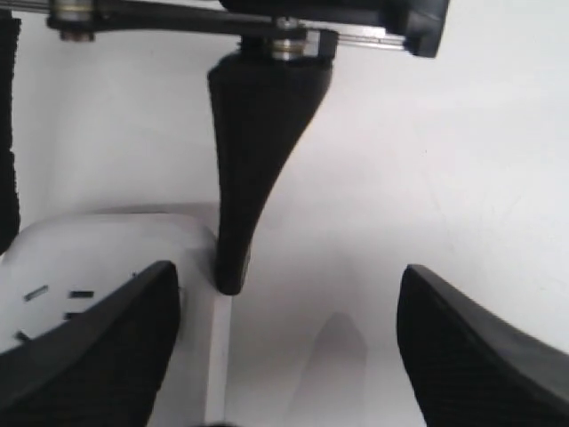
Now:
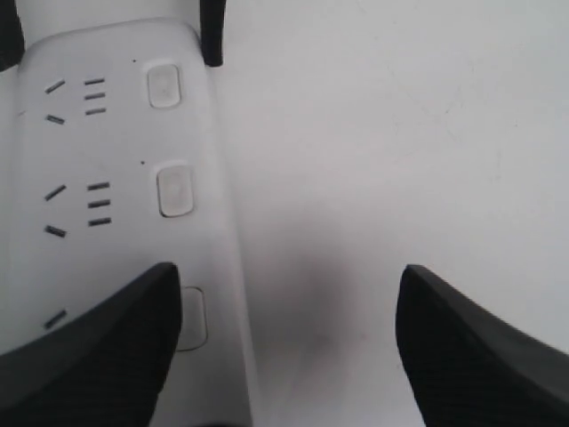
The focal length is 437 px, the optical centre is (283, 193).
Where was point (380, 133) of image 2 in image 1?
hidden
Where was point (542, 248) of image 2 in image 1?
out of view
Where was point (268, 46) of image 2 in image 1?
[314, 226]
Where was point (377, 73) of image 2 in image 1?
hidden
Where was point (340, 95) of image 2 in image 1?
hidden
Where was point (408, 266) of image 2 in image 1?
on the gripper
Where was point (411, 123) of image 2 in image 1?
hidden
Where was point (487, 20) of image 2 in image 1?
out of view
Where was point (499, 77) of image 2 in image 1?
out of view
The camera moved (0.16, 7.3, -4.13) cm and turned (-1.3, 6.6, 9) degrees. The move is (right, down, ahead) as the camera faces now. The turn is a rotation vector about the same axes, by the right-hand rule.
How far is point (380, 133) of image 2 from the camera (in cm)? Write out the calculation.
In image 1: hidden, so can't triangulate
Depth: about 18.2 cm
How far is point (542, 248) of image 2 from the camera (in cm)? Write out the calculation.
In image 1: out of view, so can't triangulate
Depth: about 16.5 cm
